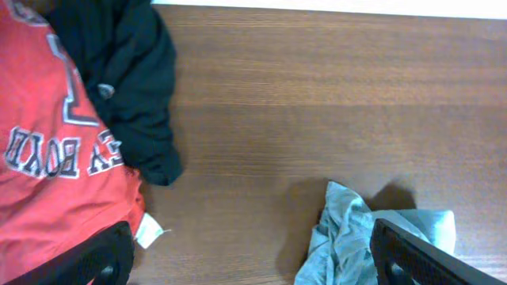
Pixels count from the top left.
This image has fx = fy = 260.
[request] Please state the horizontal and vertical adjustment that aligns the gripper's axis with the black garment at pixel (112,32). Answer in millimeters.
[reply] Shift 173 millimeters left and 57 millimeters up.
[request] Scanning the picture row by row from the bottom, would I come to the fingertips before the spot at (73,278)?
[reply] No.
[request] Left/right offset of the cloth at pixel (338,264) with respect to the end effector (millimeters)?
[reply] 108 millimeters right or so.
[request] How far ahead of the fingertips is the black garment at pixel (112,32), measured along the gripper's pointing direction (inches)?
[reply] Still 10.5 inches.
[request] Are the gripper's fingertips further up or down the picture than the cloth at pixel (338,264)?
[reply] The gripper's fingertips are further up in the picture.
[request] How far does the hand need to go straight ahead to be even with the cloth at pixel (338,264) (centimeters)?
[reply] I'd say 15.3 centimeters.
